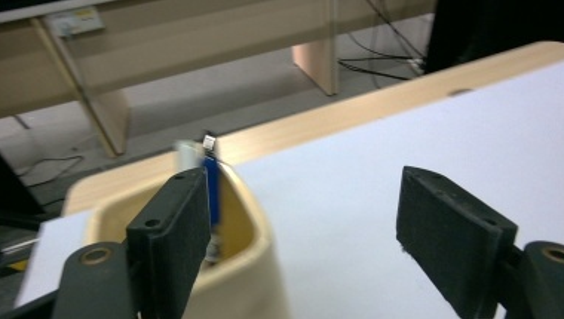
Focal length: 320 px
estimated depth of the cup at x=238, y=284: 0.138m
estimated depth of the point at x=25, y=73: 1.330m
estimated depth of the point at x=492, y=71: 0.504m
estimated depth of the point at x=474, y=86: 0.477m
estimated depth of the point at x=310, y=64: 1.932m
